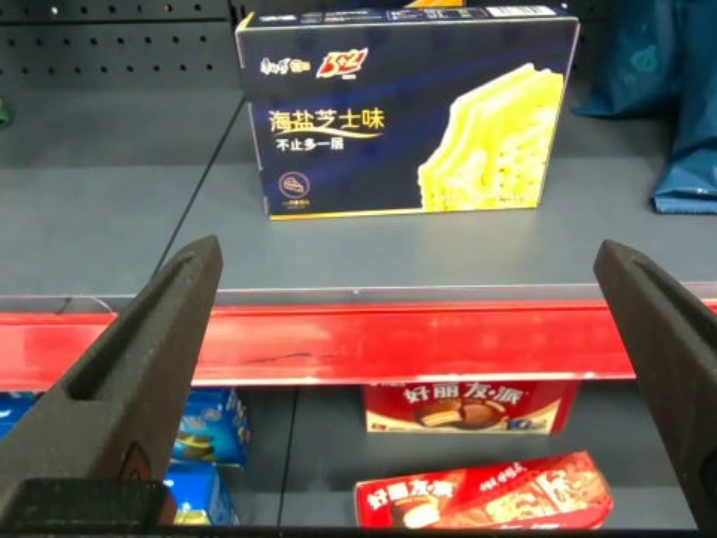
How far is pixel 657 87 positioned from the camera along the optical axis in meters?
0.36

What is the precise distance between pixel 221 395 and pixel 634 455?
51.5 centimetres

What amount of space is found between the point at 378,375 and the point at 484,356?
5.5cm

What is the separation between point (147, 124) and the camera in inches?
15.99

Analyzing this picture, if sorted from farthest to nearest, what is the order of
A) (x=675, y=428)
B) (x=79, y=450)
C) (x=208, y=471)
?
(x=208, y=471) → (x=675, y=428) → (x=79, y=450)

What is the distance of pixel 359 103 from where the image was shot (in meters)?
0.27

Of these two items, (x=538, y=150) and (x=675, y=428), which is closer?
(x=675, y=428)

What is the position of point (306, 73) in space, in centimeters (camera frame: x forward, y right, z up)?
(25.8, -2.6, 10.2)

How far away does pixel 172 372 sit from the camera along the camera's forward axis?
0.09 m

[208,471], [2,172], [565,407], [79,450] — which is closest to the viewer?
[79,450]

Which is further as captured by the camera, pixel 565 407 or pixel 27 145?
pixel 565 407

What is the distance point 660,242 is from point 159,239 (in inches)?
11.02

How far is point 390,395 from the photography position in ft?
2.00

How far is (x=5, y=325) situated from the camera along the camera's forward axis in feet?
0.80

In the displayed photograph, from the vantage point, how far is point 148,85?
47.6cm

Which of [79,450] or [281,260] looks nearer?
[79,450]

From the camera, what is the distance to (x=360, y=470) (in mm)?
619

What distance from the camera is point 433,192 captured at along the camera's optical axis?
294mm

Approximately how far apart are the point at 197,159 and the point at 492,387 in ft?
1.39

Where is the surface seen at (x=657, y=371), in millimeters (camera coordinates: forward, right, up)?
(95, 60, -20)

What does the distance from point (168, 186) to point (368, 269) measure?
15.7 centimetres

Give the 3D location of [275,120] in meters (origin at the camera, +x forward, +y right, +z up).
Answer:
(0.268, -0.044, 0.080)

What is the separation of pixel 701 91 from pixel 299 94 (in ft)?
0.80
